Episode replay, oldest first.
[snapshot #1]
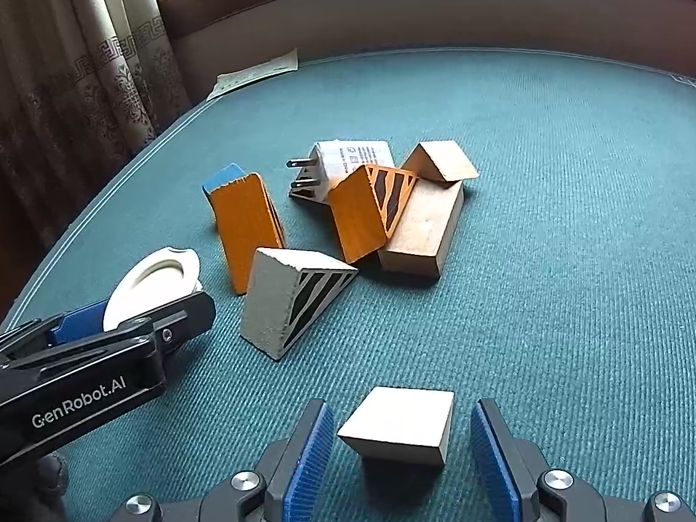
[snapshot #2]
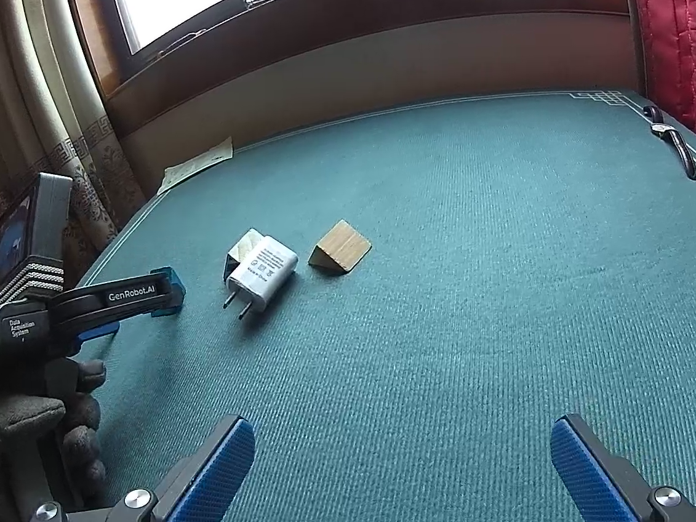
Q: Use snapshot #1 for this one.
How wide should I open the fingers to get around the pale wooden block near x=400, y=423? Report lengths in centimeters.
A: Width-wise, the pale wooden block near x=400, y=423 comes in at 3.0 centimeters.
